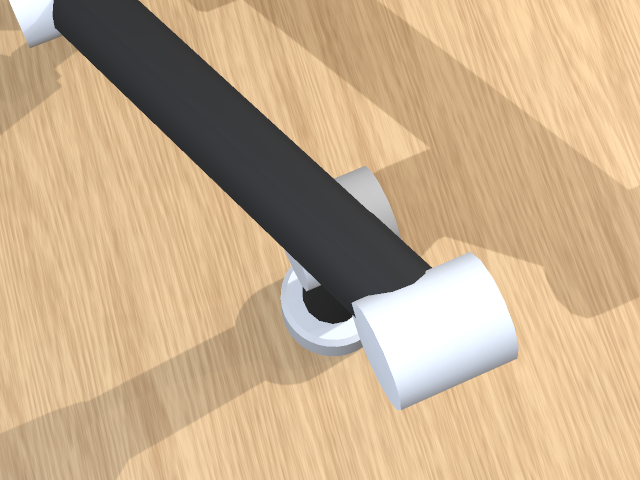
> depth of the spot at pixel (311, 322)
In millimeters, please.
about 900 millimeters
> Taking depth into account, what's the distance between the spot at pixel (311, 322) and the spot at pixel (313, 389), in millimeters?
about 53 millimeters
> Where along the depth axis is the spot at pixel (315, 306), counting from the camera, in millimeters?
about 874 millimeters
